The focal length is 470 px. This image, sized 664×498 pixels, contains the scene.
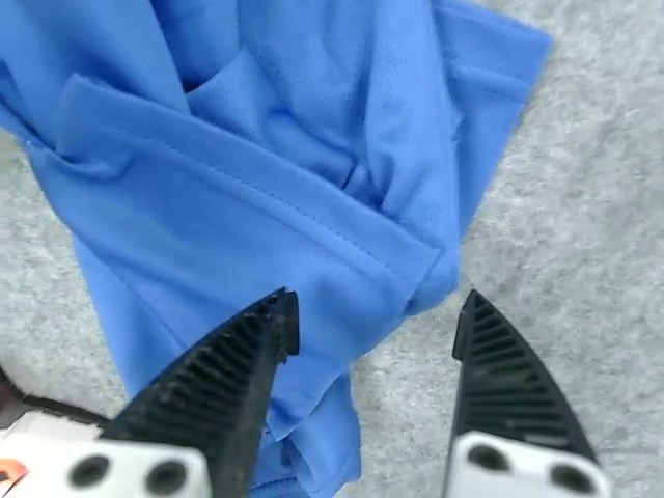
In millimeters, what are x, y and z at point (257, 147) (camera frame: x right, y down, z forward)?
(-18, -25, 125)

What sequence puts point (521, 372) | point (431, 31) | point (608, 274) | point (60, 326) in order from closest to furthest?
point (521, 372)
point (431, 31)
point (608, 274)
point (60, 326)

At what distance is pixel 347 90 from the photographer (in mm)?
140

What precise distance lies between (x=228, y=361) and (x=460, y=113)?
0.325 feet

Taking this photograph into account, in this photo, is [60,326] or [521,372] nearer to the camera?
[521,372]

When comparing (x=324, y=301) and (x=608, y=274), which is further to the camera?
(x=608, y=274)

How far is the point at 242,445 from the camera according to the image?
91 mm

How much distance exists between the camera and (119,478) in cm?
7.1

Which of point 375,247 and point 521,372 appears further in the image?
point 375,247

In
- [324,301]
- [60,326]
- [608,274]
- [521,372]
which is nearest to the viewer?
[521,372]

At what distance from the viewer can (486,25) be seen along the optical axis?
0.435ft

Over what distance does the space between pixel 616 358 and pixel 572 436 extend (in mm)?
147

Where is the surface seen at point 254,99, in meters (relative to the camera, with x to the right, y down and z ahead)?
(-0.021, -0.041, 0.136)

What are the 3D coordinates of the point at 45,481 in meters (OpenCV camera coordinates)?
(-0.041, 0.035, 0.069)

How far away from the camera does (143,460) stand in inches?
2.91

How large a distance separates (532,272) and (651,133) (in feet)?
0.200

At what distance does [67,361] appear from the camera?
9.20 inches

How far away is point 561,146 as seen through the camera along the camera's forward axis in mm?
156

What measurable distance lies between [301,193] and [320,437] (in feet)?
0.385

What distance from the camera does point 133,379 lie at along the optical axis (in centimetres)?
17.5

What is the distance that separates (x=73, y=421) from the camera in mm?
253

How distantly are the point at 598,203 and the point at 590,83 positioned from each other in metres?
0.043

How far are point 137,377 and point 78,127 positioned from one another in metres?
0.093
